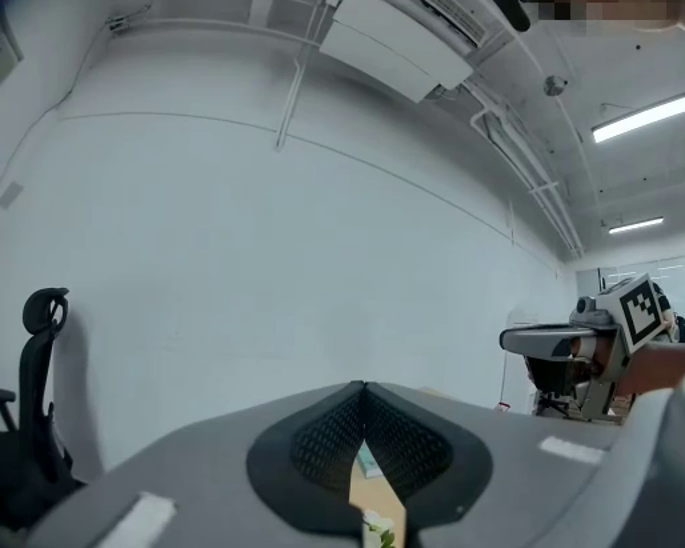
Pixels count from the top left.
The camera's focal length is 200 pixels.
How far back is the surface at 508,378 relative to the surface at 273,232, as seen by the camera?
Answer: 55cm
Give the depth of the surface at 197,396 relative to the camera.
Answer: 65cm
Depth to the surface at 325,110, please.
Answer: 112cm
Depth of the surface at 405,255 from the viewer?
Answer: 116cm
How far away from the viewer does the surface at 367,220 sit?
Answer: 109cm
Estimate the distance from the camera to the surface at 301,319.
Answer: 88cm
What distance separates the surface at 367,220 from the surface at 197,396?
Answer: 117cm
